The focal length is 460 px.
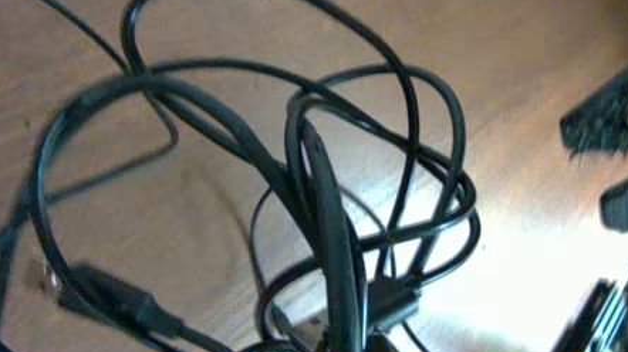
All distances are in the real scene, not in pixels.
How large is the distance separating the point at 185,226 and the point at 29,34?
0.437 ft

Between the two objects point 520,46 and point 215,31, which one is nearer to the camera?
point 215,31

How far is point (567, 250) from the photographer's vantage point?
0.581 m

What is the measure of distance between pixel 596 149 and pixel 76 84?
26.7 cm

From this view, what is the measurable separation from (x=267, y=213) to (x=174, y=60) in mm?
119

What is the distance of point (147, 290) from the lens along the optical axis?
28.7cm

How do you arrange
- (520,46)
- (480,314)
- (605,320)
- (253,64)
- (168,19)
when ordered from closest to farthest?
(168,19), (253,64), (480,314), (520,46), (605,320)

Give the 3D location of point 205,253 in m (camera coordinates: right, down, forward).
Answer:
(-0.070, 0.051, 0.309)

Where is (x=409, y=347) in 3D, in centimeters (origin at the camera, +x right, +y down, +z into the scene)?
(8.8, 15.7, 41.0)

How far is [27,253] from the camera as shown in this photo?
0.257 meters

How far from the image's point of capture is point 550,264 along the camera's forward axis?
556mm

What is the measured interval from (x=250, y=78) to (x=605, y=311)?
1.912ft

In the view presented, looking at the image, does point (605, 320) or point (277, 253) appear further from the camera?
point (605, 320)

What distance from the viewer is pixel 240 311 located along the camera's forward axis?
321mm

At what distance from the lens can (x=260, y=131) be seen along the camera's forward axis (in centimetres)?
33.7

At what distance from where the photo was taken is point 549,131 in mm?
566

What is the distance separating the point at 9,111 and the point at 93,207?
2.50 inches

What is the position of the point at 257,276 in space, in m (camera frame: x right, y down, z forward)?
(-0.039, 0.071, 0.330)

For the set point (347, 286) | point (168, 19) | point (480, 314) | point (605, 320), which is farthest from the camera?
point (605, 320)

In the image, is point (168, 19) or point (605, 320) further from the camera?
point (605, 320)

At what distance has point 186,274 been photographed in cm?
30.2

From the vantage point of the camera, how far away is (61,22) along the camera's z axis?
27.3cm

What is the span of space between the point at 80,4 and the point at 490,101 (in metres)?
0.393
